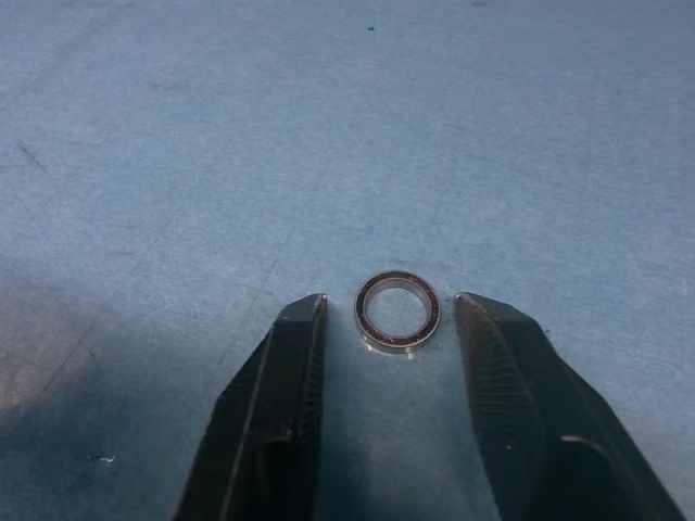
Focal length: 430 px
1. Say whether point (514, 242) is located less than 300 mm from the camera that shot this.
Yes
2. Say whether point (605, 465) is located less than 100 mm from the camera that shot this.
Yes
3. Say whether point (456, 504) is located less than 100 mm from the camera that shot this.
Yes
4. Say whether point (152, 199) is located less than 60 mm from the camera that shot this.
No
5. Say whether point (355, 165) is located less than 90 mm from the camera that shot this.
No
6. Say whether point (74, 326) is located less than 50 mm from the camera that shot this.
No
